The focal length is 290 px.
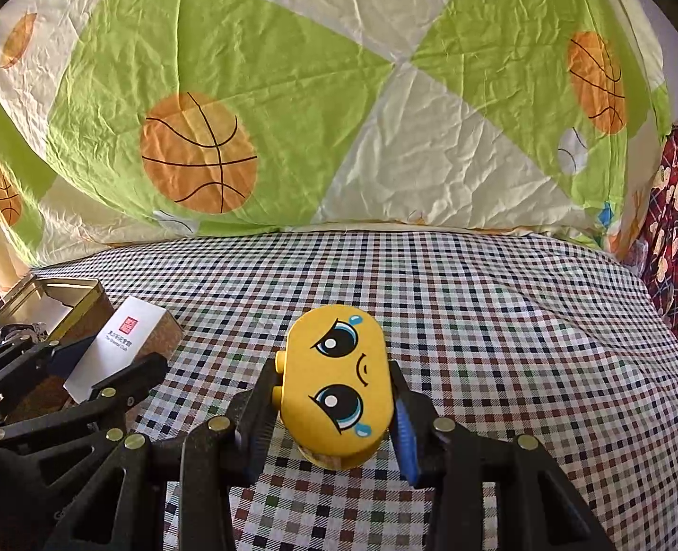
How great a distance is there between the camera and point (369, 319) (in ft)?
0.37

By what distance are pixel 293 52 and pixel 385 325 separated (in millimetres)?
283

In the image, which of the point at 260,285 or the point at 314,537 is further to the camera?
the point at 260,285

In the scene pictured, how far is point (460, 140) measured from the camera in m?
0.28

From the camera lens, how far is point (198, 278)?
0.966ft

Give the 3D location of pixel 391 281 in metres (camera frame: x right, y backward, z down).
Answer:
(0.049, -0.271, 0.005)

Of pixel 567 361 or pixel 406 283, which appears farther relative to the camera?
pixel 406 283

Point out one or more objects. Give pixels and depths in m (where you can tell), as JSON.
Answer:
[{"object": "yellow case", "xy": [340, 389], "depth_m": 0.092}, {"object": "gold tin", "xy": [75, 294]}]

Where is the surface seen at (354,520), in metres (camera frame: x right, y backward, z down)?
(0.009, -0.103, 0.117)

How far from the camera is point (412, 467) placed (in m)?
0.06

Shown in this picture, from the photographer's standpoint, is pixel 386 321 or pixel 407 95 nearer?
pixel 386 321

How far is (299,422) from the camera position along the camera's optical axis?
83mm

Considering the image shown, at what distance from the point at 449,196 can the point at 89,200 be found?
0.52 metres

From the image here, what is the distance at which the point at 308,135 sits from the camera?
0.28 meters

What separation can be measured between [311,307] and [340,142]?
0.581 ft

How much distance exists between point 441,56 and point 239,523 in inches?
16.30

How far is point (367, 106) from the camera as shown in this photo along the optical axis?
0.27m

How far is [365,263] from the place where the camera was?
11.81 inches
